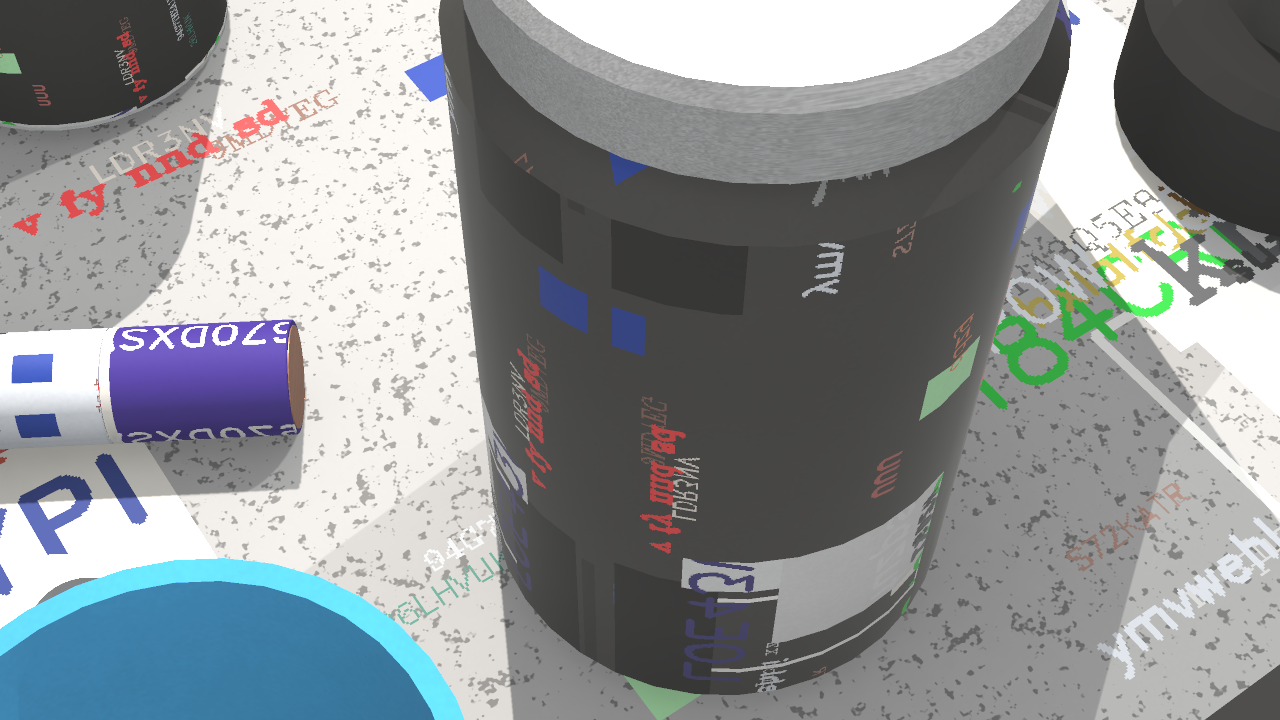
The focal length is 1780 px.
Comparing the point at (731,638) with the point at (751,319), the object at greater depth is the point at (731,638).
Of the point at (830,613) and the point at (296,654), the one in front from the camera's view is the point at (296,654).
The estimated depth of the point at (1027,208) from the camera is 228mm.
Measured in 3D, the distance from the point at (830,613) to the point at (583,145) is 104mm.
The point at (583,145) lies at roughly 203mm from the camera.
